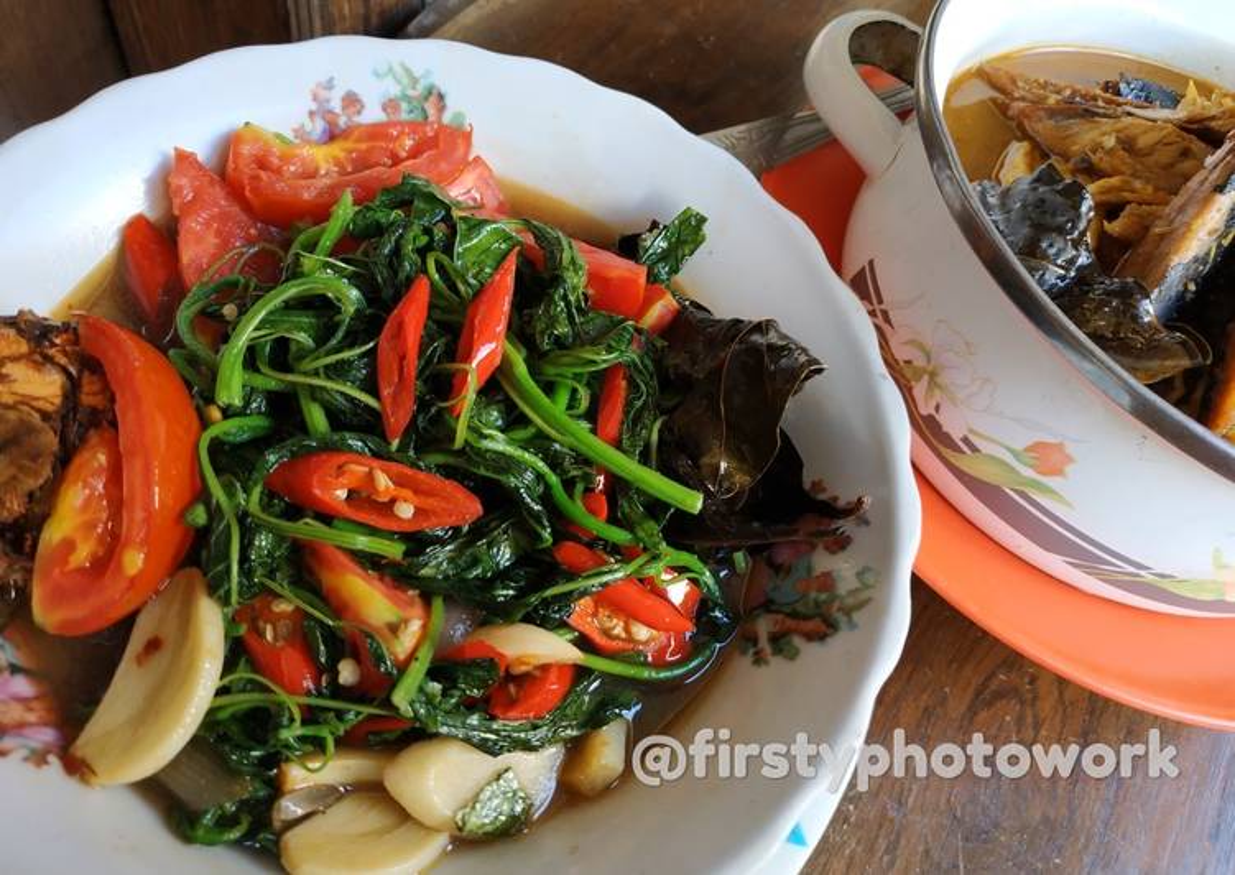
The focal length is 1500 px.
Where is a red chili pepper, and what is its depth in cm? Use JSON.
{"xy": [374, 492], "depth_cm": 26.9}
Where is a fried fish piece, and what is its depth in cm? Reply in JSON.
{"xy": [1112, 145], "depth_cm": 29.9}
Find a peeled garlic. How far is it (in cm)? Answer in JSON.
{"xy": [157, 686], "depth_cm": 25.7}
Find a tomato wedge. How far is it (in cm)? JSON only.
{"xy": [137, 504], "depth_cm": 25.6}
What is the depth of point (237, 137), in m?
0.303
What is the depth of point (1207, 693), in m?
0.289
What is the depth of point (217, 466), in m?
0.275
